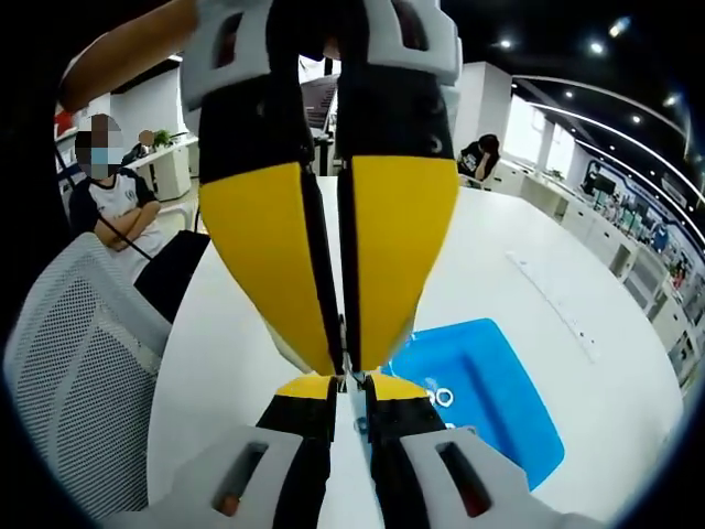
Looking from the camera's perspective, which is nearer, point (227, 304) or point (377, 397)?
point (377, 397)

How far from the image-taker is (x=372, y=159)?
0.038 metres

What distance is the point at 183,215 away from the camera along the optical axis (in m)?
0.845

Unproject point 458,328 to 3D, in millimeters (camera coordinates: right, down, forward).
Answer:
(95, 53, 191)

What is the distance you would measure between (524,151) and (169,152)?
628.8 centimetres

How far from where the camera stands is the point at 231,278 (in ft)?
0.961

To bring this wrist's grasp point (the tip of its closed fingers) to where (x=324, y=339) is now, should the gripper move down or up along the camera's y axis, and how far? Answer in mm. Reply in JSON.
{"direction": "up", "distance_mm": 47}

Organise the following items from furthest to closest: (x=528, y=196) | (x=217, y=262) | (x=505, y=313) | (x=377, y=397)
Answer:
(x=528, y=196) > (x=217, y=262) > (x=505, y=313) > (x=377, y=397)

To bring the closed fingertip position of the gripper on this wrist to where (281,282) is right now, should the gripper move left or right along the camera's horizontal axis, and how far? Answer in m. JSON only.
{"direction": "left", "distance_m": 0.018}

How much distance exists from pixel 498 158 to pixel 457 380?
224.5 cm

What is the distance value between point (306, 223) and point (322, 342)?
0.083 ft

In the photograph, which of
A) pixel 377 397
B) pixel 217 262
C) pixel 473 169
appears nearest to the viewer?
pixel 377 397

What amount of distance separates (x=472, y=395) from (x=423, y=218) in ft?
0.720

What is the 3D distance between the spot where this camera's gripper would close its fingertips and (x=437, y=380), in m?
0.116

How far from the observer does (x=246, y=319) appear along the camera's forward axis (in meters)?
0.242

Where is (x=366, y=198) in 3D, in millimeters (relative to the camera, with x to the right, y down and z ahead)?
(2, -12, 40)

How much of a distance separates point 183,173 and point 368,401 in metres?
3.749

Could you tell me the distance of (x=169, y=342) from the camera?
0.195 meters

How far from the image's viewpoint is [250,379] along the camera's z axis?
0.185m

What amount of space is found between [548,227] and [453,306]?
69.3cm

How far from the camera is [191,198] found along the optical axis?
2.470m

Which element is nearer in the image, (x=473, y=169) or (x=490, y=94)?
(x=473, y=169)

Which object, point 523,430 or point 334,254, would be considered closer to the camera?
point 523,430

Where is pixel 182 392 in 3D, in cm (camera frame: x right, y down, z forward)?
(-16.5, 11.8, 15.5)

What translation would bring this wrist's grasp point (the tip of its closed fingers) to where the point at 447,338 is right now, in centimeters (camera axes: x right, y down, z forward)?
(8.2, 0.1, 6.9)

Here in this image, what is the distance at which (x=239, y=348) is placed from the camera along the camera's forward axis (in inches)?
8.25

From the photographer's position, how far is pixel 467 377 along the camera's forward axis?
0.199 meters
